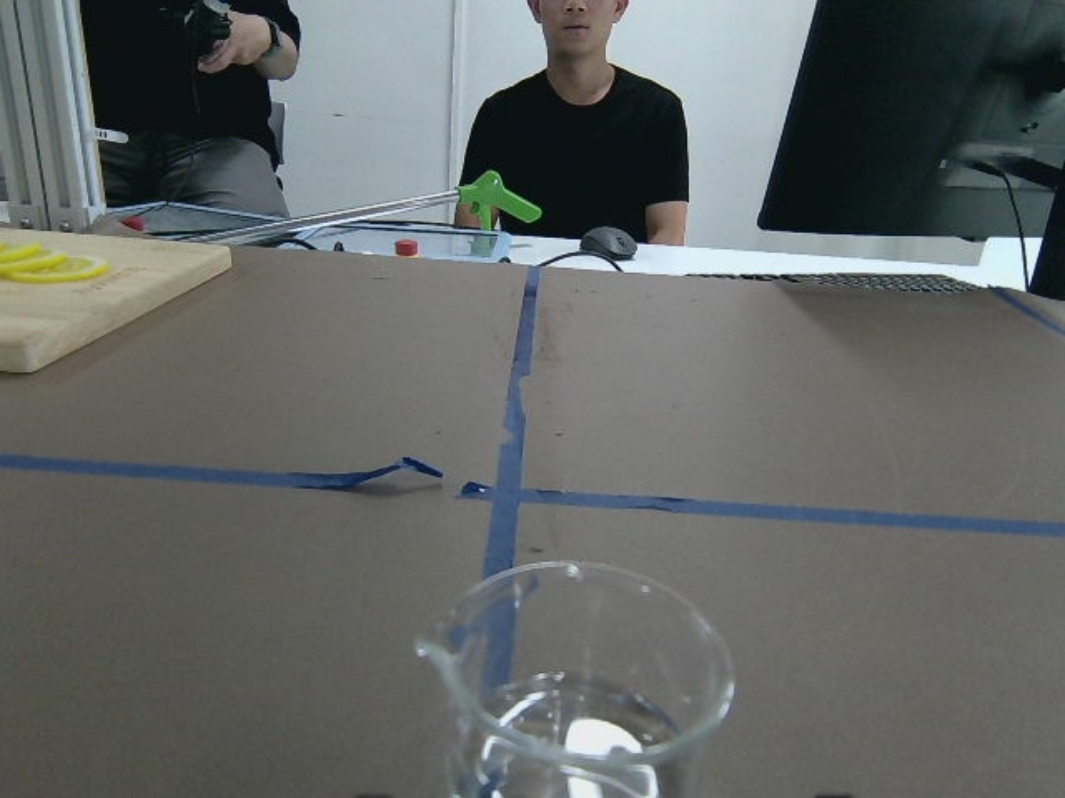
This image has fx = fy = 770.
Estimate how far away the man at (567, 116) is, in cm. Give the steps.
True size: about 44.0 cm
Endpoints: (477, 111), (685, 124)
Size in pixels = sqrt((685 - 477)^2 + (124 - 111)^2) = 208 px
Depth = focal length * true size / size in pixels = 770 * 44.0 / 208 = 162.9 cm
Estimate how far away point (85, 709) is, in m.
0.190
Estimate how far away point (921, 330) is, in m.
0.566
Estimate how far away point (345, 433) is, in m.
0.344
